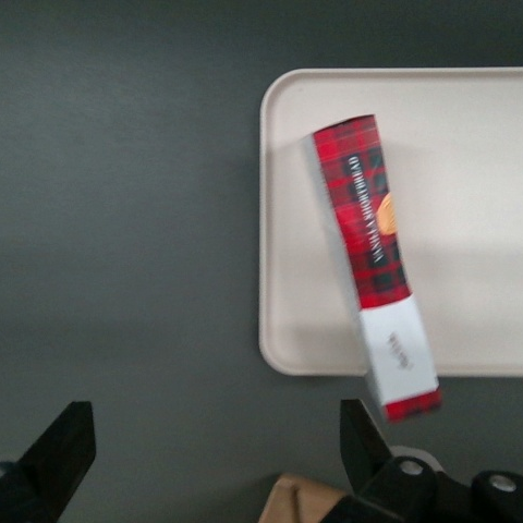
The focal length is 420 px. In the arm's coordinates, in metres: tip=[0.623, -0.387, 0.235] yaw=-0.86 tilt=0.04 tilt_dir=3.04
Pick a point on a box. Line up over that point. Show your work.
Box: pixel (373, 241)
Going straight down, the gripper lands at: (237, 276)
Gap right in the picture ~ 0.101 m
Gap up in the picture ~ 0.042 m
Picture right, in the arm's axes = (cos(yaw), sin(yaw)) = (cos(-0.86), sin(-0.86)) = (0.652, -0.758)
Picture up, in the arm's axes = (-sin(yaw), cos(yaw)) = (0.758, 0.652)
Move = gap right * picture right + gap up * picture up = 0.101 * (0.652, -0.758) + 0.042 * (0.758, 0.652) = (0.098, -0.049) m
Target = tip + move = (0.623, -0.387) + (0.098, -0.049) = (0.721, -0.436) m
Length of the move = sqrt(0.098**2 + (-0.049)**2) = 0.110 m
Lined up before moving (within 0.02 m)? 0.110 >= 0.02, so no
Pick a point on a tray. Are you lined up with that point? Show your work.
Tray: pixel (503, 218)
Going straight down, the gripper lands at: (237, 276)
Gap right in the picture ~ 0.232 m
Gap up in the picture ~ 0.052 m
Picture right, in the arm's axes = (cos(yaw), sin(yaw)) = (cos(-0.86), sin(-0.86)) = (0.652, -0.758)
Picture up, in the arm's axes = (-sin(yaw), cos(yaw)) = (0.758, 0.652)
Move = gap right * picture right + gap up * picture up = 0.232 * (0.652, -0.758) + 0.052 * (0.758, 0.652) = (0.191, -0.142) m
Target = tip + move = (0.623, -0.387) + (0.191, -0.142) = (0.814, -0.529) m
Length of the move = sqrt(0.191**2 + (-0.142)**2) = 0.238 m
Lined up (within 0.02 m)? 0.238 >= 0.02, so no
